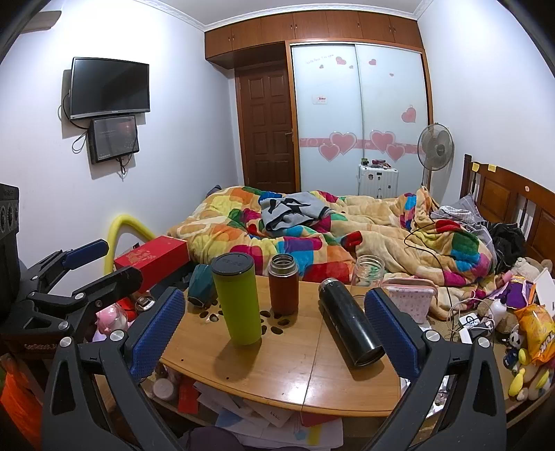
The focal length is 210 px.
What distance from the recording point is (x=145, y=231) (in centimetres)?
146.6

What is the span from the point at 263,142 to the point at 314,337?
2.899 m

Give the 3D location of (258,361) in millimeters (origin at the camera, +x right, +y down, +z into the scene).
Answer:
(-25, 232, 329)

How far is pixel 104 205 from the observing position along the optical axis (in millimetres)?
1102

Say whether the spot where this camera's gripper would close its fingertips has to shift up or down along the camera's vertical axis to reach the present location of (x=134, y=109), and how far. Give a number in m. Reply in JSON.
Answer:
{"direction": "up", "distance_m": 0.907}

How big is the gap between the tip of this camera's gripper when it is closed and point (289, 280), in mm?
274

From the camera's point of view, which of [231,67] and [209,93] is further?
[231,67]

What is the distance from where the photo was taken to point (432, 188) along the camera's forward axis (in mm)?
1820

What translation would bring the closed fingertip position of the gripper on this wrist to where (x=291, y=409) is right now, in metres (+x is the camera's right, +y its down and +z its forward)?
(0.027, 0.234, 0.110)

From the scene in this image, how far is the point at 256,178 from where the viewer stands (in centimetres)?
313.7

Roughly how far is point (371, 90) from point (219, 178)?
2098 mm

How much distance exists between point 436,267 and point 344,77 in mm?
2043

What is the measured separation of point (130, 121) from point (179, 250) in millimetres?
1132

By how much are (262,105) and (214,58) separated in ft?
3.190

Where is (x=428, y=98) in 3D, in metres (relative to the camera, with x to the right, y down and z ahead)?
(1.652, -1.392, 1.481)

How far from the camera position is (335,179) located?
2238mm

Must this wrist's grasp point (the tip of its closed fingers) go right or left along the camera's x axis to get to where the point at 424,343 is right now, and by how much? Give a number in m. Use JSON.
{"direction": "right", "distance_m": 0.063}

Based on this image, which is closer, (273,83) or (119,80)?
(119,80)

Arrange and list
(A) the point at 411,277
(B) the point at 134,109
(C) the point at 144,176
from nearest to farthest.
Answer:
(A) the point at 411,277
(B) the point at 134,109
(C) the point at 144,176

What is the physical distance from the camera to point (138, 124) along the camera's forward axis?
127.5 centimetres

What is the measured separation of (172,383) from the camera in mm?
395

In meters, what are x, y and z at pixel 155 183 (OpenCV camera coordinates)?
(-0.979, -0.397, 1.576)

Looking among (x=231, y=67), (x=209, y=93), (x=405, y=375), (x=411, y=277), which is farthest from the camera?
(x=231, y=67)

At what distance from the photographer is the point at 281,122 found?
2.680 meters

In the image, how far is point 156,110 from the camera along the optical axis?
4.685 ft

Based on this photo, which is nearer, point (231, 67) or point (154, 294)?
point (154, 294)

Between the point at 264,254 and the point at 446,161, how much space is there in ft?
5.846
